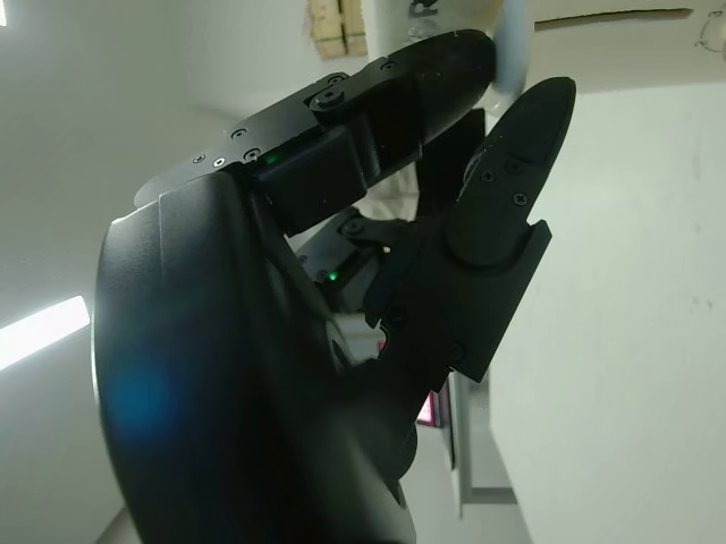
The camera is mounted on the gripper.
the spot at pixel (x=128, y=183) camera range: 80.7 inches
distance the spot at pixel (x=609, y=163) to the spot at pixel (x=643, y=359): 5.7 inches
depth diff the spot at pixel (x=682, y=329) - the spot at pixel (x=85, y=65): -66.5 inches
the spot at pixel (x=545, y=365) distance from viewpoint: 17.3 inches
